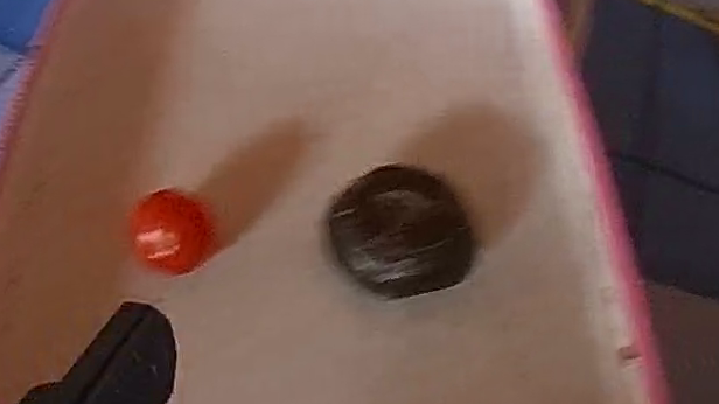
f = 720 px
Question: If a laser pointer held at the dark round fruit seen at (x=397, y=227) put its dot on the red tomato seen at (x=170, y=227), in which direction across the image was it shining, right or left?
Answer: Left.

Question: Which way would you flick the dark round fruit seen at (x=397, y=227), left or right from the camera's view, to shrink its gap to the red tomato seen at (x=170, y=227)?
Answer: Left.

